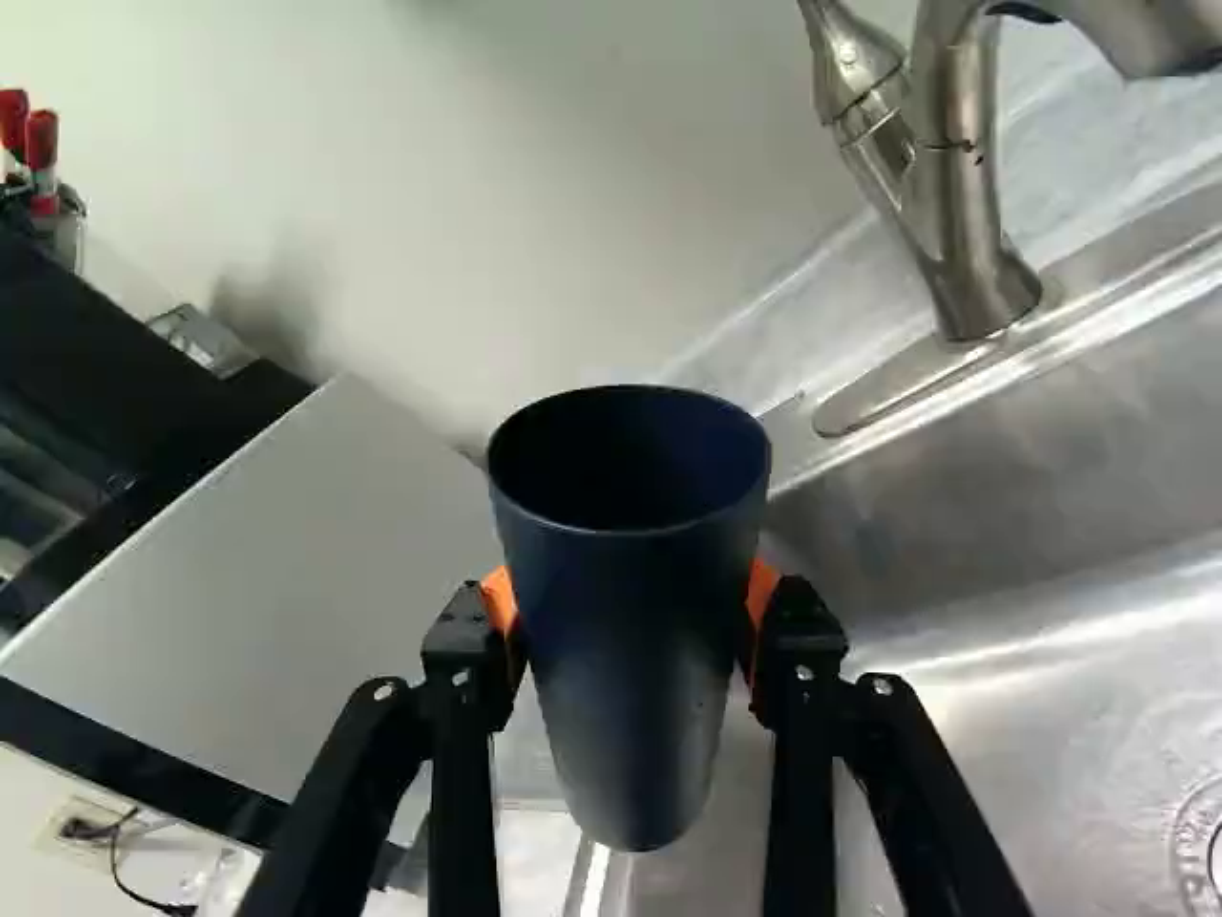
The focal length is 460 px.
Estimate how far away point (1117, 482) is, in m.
0.270
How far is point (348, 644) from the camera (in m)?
0.381
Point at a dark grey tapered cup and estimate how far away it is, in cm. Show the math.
Location: (631, 488)
Edges: (628, 386), (628, 849)
Apparent size = 849 - 386 = 463 px
Actual size ≈ 14.3 cm
Depth = focal length × actual size / apparent size = 460 × 14.3 / 463 = 14.2 cm
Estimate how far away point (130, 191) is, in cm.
47.9
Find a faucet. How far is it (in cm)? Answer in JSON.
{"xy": [913, 123], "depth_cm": 19.3}
